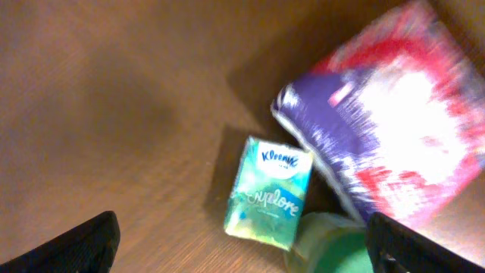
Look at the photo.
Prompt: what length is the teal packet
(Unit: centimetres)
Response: Around 7.3 centimeters.

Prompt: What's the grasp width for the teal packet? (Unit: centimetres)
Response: Around 5.2 centimeters.

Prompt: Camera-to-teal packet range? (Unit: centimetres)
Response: Around 18.2 centimeters.

